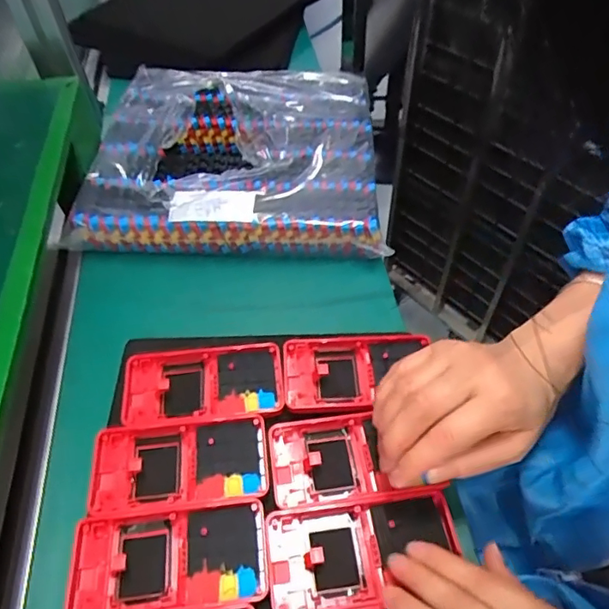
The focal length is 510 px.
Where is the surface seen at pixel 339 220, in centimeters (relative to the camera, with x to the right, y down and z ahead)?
(3.3, -7.9, 48.3)

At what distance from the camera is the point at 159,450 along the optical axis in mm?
382

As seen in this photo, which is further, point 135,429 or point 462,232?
point 462,232

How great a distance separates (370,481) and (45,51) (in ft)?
1.97

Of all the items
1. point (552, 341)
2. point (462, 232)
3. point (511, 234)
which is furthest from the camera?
point (462, 232)

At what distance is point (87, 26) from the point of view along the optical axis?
82.3 centimetres

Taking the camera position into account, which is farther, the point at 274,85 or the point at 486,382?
the point at 274,85

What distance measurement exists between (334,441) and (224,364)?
109 millimetres

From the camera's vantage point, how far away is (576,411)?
14.62 inches

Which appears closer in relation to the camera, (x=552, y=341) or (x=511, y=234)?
(x=552, y=341)

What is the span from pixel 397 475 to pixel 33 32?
61.4 centimetres

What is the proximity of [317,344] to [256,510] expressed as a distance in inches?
5.54

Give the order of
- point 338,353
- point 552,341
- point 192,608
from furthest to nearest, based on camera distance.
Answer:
point 338,353, point 552,341, point 192,608

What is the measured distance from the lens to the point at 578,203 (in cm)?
83.6

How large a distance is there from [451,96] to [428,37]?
10.2 cm

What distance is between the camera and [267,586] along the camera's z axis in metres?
0.32

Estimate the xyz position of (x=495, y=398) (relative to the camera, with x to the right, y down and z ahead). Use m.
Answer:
(0.114, 0.056, 0.304)

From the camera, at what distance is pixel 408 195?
3.569 ft

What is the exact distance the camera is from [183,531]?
0.34 metres

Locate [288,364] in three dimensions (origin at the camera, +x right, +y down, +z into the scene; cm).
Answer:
(-1.3, 5.0, 42.4)

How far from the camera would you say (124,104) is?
632mm

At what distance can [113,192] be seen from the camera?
0.52 m

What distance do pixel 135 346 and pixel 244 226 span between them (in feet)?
0.49
